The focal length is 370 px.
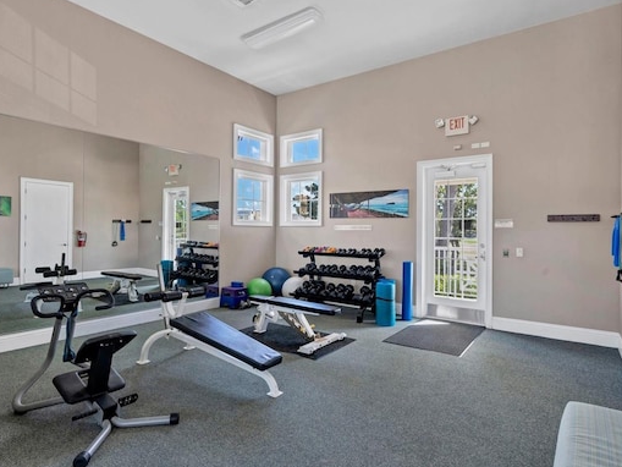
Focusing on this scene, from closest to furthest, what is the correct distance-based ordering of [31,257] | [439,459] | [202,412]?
1. [439,459]
2. [202,412]
3. [31,257]

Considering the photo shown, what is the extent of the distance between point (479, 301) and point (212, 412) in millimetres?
3983

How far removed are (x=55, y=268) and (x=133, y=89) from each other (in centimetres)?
253

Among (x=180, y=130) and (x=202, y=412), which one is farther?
(x=180, y=130)

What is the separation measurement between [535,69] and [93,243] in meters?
6.17

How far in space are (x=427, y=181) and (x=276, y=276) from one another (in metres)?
3.06

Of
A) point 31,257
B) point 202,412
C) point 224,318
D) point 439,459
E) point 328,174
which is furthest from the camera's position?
point 328,174

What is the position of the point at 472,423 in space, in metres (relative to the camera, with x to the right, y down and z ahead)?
(1.14, 1.33, 2.63)

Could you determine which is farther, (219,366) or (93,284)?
(93,284)

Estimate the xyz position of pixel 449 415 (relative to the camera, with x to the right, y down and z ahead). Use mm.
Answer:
(1017, 1331, 2745)

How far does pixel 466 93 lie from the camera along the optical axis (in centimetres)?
526

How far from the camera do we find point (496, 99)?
5013 millimetres

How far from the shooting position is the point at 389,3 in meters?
4.34

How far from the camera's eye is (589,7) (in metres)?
4.33

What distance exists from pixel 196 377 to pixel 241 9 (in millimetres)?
4178

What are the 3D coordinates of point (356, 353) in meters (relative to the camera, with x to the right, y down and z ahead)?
(0.50, 1.31, 4.06)

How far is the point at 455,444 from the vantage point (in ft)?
7.79

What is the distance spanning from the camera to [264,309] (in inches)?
182

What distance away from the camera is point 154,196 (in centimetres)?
552

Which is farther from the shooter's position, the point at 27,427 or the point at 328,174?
the point at 328,174

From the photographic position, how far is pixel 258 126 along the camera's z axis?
694 cm

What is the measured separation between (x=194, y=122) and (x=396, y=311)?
170 inches

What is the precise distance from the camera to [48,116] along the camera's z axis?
4324mm
